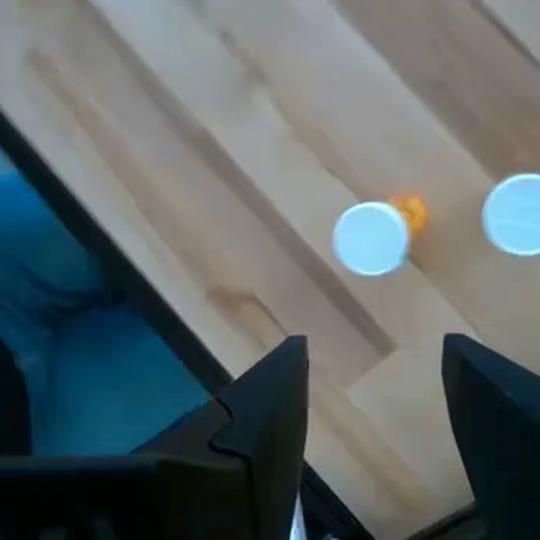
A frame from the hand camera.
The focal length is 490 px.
the white cap at <372, 231> width across: 27 millimetres
the white cap at <372, 231> depth: 174 millimetres
